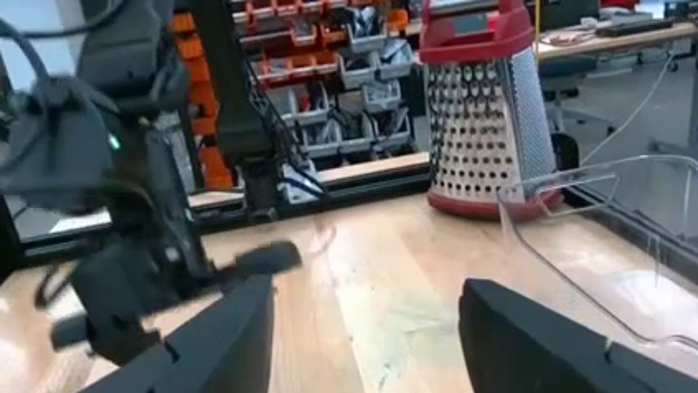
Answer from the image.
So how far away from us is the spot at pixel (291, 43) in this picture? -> 227.8 cm.
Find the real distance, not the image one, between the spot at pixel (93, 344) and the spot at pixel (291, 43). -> 207.3 cm.
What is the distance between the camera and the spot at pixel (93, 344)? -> 34.7 cm.
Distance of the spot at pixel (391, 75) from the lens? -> 225.1 cm.
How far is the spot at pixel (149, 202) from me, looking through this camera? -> 34.5 cm.
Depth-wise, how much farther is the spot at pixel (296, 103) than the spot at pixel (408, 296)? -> 182.5 cm.
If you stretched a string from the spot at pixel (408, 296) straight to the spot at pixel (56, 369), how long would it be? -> 33.6 cm.
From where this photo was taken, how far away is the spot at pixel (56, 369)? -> 47.3 cm.
